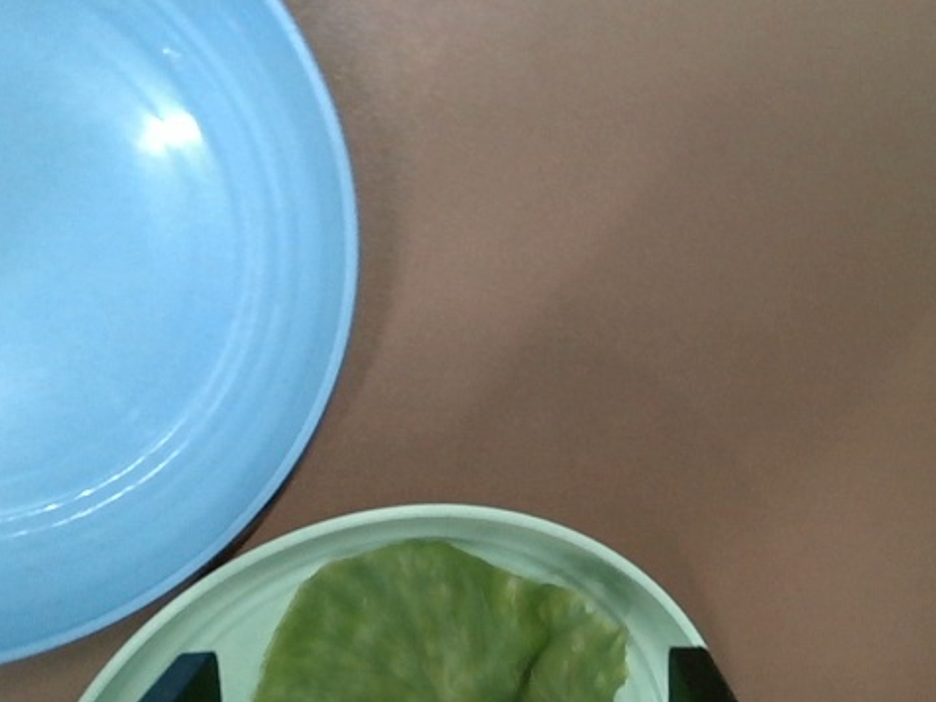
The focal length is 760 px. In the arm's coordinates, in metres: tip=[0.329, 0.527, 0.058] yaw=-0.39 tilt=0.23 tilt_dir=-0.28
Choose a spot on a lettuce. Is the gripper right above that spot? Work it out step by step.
Lettuce: at (433, 681)
Where the gripper would land: (419, 589)
Offset right in the picture: about 0.003 m
Offset up in the picture: about -0.025 m
Picture right, in the arm's axes = (cos(yaw), sin(yaw)) = (cos(-0.39), sin(-0.39)) = (0.925, -0.380)
Picture up, in the arm's axes = (-sin(yaw), cos(yaw)) = (0.380, 0.925)
Move = offset right * picture right + offset up * picture up = 0.003 * (0.925, -0.380) + (-0.025) * (0.380, 0.925) = (-0.007, -0.024) m
New position = tip + move = (0.329, 0.527) + (-0.007, -0.024) = (0.322, 0.503) m
Distance to move = sqrt((-0.007)^2 + (-0.024)^2) = 0.025 m
Lined up (within 0.02 m)? 0.025 >= 0.02, so no
